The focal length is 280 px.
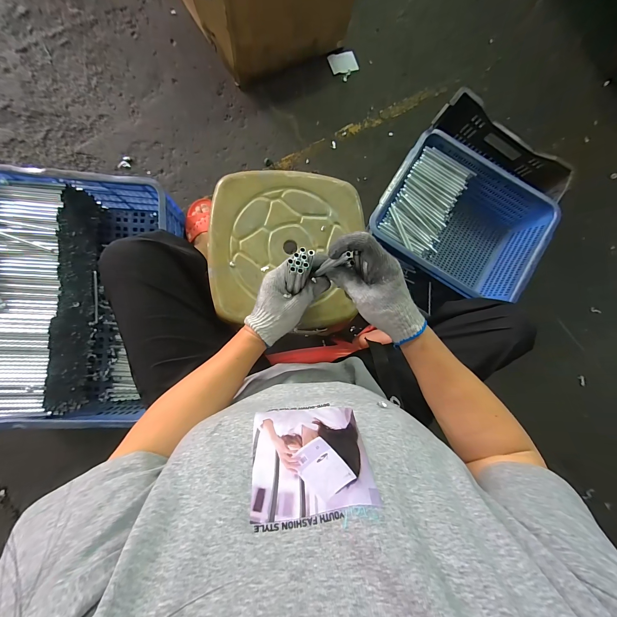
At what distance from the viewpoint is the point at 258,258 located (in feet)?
1.47

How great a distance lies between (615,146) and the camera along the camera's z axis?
1.09m

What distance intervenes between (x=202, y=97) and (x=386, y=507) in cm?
112.5

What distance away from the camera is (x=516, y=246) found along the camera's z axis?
81.3 centimetres

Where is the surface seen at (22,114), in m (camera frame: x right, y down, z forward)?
(-0.845, -0.573, 0.820)

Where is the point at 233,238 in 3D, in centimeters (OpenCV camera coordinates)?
(-12.0, -11.1, 44.3)

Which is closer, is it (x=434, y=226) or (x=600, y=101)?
(x=434, y=226)

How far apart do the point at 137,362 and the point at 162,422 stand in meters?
0.14

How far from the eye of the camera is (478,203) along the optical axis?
824 mm

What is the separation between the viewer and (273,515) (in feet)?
0.64

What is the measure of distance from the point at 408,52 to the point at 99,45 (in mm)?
1023

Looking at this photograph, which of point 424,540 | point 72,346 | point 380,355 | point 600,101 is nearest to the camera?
point 424,540

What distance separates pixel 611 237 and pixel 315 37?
1.38 metres

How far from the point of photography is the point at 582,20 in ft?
3.40

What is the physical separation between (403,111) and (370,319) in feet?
3.23

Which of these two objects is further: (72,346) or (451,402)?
(72,346)

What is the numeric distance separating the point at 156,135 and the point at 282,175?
2.209 ft

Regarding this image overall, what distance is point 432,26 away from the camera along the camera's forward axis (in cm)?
103.9

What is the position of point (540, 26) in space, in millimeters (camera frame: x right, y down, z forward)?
(864, -1053, 1037)

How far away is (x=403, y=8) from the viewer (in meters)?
1.01

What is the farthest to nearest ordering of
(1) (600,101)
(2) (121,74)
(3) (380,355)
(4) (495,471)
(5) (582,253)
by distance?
(5) (582,253), (1) (600,101), (2) (121,74), (3) (380,355), (4) (495,471)

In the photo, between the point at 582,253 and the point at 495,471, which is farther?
the point at 582,253

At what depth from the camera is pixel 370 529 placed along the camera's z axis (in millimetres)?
175
